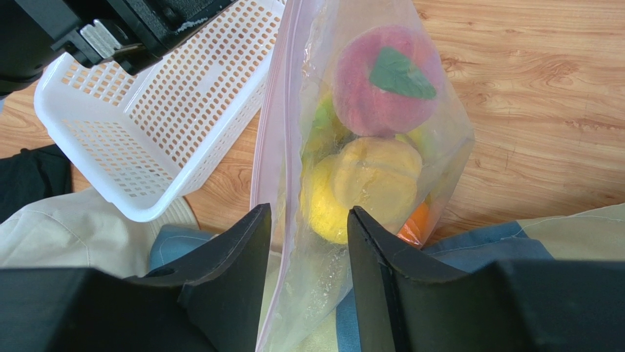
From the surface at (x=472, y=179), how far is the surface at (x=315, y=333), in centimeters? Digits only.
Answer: 24.3
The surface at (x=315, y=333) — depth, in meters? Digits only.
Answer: 0.242
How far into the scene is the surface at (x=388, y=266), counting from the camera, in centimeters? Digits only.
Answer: 7.6
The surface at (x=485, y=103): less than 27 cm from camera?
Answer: no
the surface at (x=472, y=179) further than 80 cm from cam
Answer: no
